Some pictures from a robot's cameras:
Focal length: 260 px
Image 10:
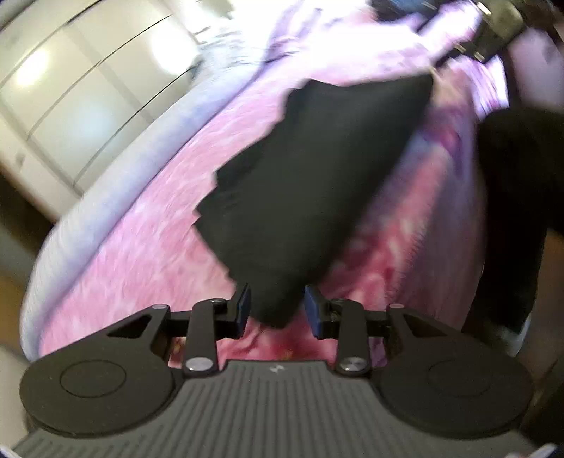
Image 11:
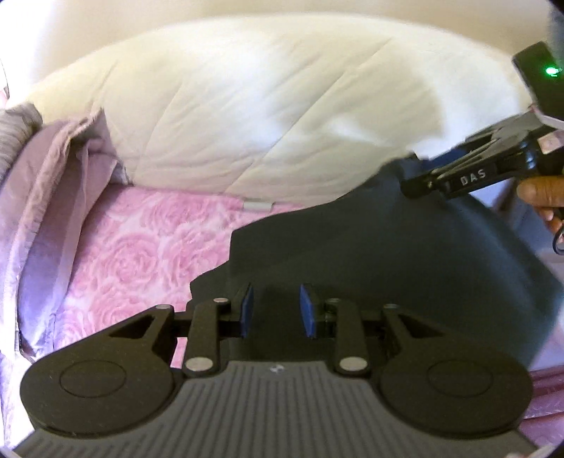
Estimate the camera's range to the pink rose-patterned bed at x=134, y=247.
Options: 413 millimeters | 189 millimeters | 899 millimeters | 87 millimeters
413 millimeters
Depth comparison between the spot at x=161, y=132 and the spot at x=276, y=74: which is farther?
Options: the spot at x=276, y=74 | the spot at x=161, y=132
the spot at x=161, y=132
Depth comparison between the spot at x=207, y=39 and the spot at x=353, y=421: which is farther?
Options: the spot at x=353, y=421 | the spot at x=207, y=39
the spot at x=207, y=39
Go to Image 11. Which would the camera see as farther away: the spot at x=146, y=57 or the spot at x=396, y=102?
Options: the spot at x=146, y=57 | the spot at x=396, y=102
the spot at x=146, y=57
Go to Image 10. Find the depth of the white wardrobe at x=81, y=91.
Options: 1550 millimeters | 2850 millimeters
1550 millimeters
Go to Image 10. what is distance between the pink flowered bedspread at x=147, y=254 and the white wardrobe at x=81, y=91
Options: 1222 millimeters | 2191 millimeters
2191 millimeters
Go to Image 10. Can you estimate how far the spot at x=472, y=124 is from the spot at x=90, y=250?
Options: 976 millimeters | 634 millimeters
976 millimeters
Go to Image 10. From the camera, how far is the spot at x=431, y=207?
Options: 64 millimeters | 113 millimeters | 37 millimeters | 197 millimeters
197 millimeters
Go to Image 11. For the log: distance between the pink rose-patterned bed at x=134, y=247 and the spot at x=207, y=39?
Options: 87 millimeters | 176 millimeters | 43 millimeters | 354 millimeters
354 millimeters
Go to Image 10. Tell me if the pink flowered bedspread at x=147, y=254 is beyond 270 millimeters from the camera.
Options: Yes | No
Yes
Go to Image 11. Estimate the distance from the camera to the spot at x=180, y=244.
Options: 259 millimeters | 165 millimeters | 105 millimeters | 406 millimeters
406 millimeters
